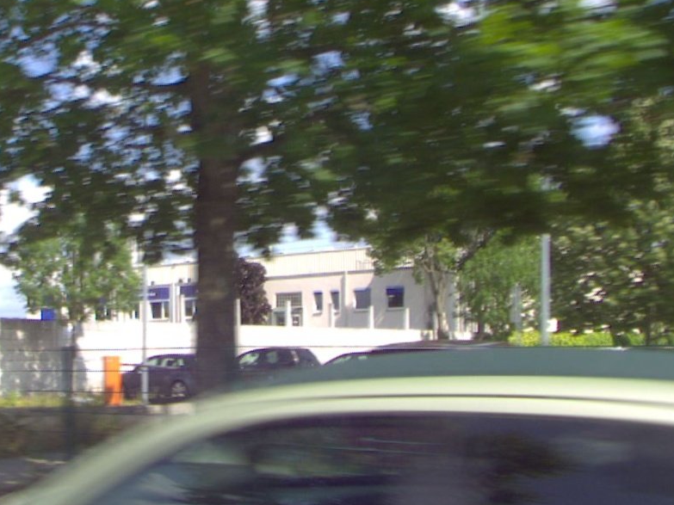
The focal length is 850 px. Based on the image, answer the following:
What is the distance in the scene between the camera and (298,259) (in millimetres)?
68526

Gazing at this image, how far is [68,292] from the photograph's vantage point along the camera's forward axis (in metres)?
21.9

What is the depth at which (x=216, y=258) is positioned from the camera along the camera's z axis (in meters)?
8.54

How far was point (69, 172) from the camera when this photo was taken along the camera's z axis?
10.3m

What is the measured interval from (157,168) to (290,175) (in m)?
2.29

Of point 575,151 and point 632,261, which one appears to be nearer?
point 575,151

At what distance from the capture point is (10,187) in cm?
895

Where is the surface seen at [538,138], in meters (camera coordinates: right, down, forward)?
(1.29, -0.71, 6.22)

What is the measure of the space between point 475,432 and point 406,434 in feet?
0.47

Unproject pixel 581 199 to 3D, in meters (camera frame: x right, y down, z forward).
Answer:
(2.40, -0.49, 9.50)

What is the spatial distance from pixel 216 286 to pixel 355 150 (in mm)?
2001

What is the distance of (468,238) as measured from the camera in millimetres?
9925

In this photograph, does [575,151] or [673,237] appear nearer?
[575,151]

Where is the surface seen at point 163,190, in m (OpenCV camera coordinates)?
(-2.19, -0.78, 10.66)

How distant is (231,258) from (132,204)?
4.33 meters

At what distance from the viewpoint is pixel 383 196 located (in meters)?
7.49

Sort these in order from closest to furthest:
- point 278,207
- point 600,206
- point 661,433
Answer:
point 661,433
point 600,206
point 278,207

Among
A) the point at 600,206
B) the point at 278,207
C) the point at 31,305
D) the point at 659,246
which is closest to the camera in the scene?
the point at 600,206

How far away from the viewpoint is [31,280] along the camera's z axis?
71.7 feet

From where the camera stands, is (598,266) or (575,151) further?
(598,266)

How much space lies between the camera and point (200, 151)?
20.8ft

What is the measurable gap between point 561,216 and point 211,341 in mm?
4872

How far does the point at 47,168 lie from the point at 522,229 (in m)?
5.95
